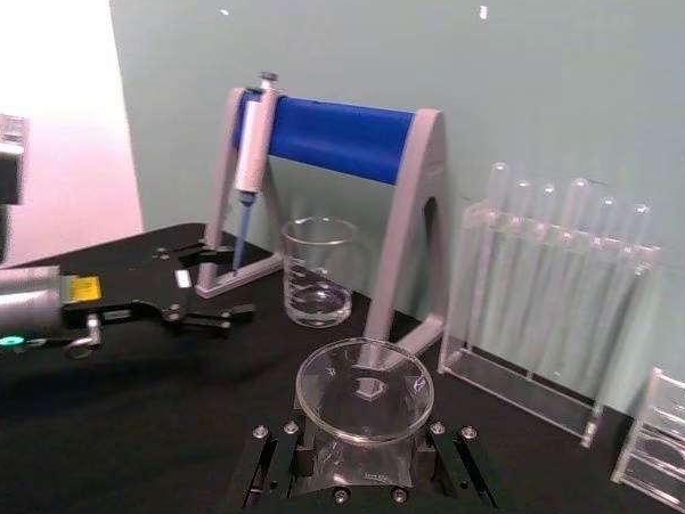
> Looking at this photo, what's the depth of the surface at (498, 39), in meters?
0.422 meters
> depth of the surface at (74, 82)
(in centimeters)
87.9 centimeters
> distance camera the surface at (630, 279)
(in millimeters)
398 millimeters
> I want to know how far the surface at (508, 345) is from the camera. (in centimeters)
50.9 centimeters
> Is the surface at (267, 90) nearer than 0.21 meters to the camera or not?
no
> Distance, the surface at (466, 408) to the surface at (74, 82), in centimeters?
93.1 centimeters
